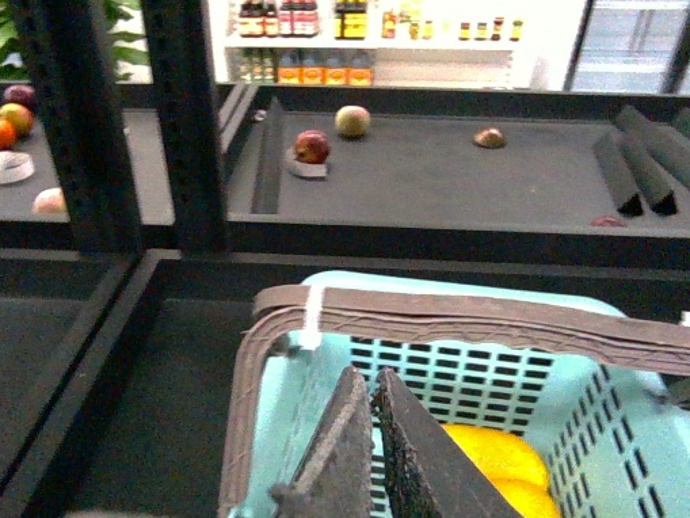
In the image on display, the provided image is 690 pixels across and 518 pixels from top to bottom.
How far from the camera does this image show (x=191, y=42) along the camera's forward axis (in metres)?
0.646

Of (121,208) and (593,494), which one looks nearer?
(593,494)

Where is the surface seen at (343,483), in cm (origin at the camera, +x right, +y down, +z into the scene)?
(0.0, 3.2, 7.6)

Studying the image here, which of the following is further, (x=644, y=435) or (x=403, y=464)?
(x=644, y=435)

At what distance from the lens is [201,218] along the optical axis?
29.96 inches

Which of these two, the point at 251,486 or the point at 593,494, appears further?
the point at 593,494

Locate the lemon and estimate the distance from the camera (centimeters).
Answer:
(534, 507), 45.3 centimeters

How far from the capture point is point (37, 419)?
50.8cm

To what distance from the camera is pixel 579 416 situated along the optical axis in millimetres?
482

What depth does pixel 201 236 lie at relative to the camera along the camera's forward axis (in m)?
0.777

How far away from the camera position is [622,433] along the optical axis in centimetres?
40.7

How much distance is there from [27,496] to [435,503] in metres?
0.496

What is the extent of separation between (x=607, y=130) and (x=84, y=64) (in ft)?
4.211

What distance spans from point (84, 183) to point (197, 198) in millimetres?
149

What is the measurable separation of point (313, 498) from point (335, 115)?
1502 mm

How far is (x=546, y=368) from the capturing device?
0.508 m

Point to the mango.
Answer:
(494, 452)

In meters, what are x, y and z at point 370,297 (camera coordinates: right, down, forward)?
(0.013, 0.021, 0.288)

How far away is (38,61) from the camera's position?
0.621 meters
